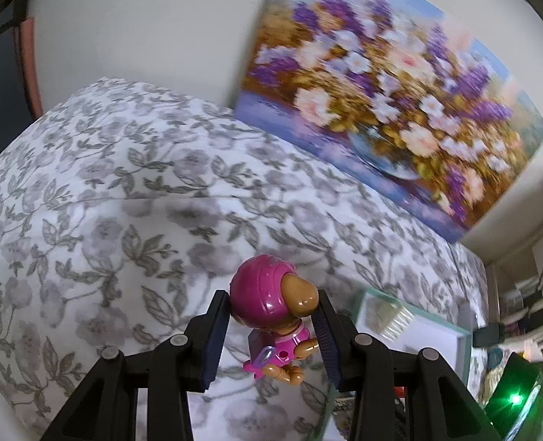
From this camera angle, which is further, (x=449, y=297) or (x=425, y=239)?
(x=425, y=239)

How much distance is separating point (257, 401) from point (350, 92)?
47.9 cm

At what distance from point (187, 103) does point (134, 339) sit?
18.71 inches

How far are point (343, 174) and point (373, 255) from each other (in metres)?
0.176

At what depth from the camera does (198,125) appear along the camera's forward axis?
0.422 m

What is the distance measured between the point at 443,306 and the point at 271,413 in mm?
369

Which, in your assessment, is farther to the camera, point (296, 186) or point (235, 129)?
point (235, 129)

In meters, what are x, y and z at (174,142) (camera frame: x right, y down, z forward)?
(-0.174, -0.144, 0.381)

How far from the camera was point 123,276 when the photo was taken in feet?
0.779

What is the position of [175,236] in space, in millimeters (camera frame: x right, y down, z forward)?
(-125, 20, 287)

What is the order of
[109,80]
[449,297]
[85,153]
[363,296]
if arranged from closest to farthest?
[363,296] < [85,153] < [449,297] < [109,80]

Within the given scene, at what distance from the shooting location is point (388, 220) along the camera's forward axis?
41.3cm

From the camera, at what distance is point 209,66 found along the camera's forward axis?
0.441 metres

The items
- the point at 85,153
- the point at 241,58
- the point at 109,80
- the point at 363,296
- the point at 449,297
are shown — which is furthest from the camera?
the point at 109,80

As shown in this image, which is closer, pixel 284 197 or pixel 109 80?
pixel 284 197

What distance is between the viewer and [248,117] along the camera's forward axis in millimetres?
453

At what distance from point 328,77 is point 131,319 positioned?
46.9 cm

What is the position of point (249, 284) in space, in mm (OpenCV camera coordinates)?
(-10, 29, 105)

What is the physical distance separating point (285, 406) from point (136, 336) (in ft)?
0.618

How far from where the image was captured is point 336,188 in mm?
417

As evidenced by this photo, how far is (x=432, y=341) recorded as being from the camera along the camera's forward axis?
0.948 ft

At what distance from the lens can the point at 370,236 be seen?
1.227 ft

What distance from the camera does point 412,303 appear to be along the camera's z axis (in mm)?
324
